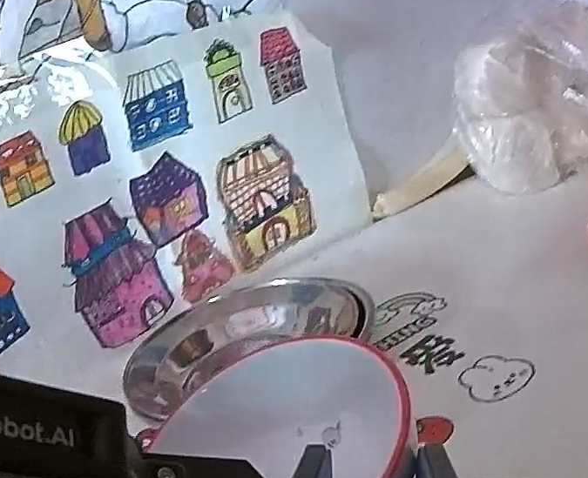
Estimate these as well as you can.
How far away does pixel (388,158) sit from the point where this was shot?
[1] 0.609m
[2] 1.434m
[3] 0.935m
[1] 0.609m
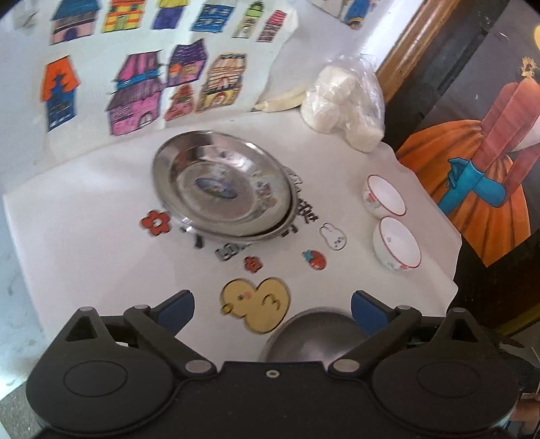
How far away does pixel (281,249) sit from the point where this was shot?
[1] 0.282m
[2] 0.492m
[1] 0.282m
